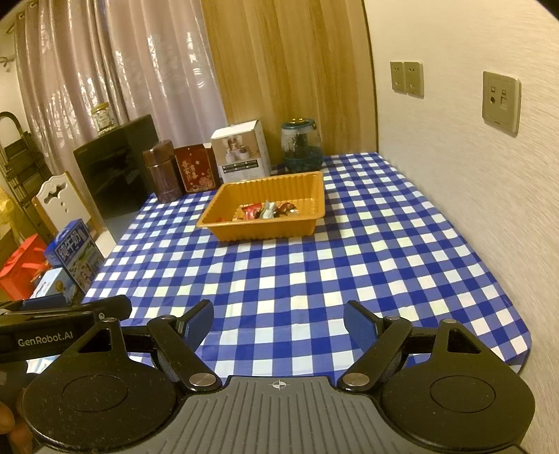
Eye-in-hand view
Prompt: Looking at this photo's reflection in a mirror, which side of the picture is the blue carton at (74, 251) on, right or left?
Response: right

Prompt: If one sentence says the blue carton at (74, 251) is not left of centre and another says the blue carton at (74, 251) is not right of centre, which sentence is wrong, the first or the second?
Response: the first

